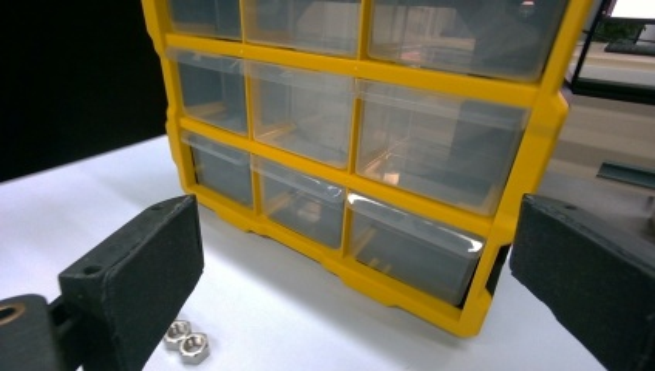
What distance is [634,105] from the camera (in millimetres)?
1046

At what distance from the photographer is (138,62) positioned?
1375 mm

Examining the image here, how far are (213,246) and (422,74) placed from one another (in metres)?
0.288

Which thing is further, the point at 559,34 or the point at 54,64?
the point at 54,64

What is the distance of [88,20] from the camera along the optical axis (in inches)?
46.18

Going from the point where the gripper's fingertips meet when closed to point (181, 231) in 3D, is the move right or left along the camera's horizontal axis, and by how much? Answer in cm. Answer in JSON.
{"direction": "left", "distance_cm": 4.5}

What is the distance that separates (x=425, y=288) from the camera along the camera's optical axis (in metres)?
0.298

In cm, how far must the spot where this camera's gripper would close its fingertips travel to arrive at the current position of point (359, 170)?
17.6

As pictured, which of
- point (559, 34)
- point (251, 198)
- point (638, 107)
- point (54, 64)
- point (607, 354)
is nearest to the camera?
point (607, 354)

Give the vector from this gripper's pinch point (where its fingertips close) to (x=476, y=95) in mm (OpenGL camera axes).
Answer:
(84, 62, -94)

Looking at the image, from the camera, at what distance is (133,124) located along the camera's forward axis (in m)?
1.437

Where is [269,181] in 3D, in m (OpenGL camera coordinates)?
(-0.062, 0.004, -0.366)

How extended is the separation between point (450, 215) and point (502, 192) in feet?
0.129

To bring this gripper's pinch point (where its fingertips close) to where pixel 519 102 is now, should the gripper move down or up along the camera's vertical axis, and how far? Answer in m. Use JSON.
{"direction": "up", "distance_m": 0.054}

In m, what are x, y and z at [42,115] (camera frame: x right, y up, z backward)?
(-0.978, 0.241, -1.147)

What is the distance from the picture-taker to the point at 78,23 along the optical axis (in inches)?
45.28

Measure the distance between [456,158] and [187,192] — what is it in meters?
0.354

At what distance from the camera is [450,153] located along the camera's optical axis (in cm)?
23.6

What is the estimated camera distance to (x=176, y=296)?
0.081m

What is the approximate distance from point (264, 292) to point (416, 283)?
14.3 cm

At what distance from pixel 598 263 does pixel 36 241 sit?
496mm

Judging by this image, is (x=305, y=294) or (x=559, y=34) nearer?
(x=559, y=34)

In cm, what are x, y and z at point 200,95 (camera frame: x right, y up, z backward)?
(-14.2, 10.1, -37.7)

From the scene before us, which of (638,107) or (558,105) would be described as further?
(638,107)

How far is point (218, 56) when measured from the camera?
1.065ft

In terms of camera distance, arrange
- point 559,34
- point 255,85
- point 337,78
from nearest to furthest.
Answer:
point 559,34, point 337,78, point 255,85

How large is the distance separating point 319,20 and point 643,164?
1348 mm
